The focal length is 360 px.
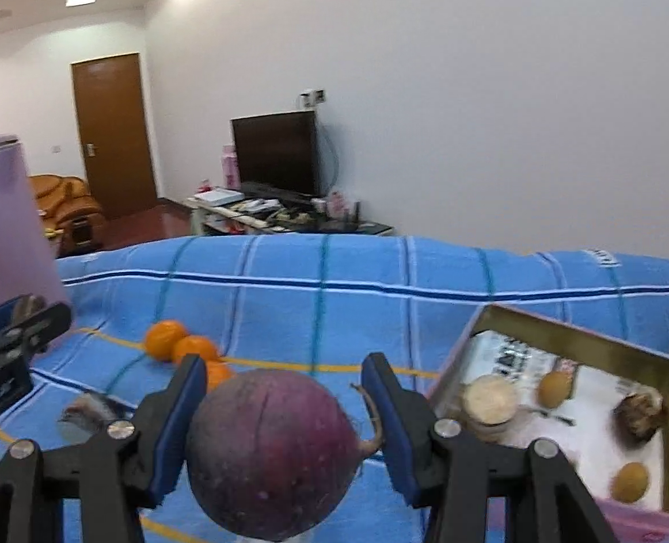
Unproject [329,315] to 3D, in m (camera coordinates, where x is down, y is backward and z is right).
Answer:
(0.038, -0.302, -0.004)

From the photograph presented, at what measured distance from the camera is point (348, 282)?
31.8 centimetres

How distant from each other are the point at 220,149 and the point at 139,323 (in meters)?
2.641

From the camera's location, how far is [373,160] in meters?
1.593

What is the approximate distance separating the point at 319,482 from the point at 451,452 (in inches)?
1.33

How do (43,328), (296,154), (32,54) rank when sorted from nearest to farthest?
(43,328) → (296,154) → (32,54)

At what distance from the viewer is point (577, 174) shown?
0.951m

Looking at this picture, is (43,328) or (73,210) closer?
(43,328)

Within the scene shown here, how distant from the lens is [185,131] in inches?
120.84

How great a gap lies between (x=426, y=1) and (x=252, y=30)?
1.293m

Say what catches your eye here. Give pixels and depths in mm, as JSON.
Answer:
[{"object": "purple bulb", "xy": [272, 454], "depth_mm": 75}]

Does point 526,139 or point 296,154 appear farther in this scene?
point 296,154

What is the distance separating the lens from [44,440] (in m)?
0.169

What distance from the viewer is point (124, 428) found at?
0.068 meters

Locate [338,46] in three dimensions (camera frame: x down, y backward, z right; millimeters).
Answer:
(-1098, -1479, 60)

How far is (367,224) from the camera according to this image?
1674mm

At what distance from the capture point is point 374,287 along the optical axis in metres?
0.313

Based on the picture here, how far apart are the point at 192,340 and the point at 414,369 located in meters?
0.174
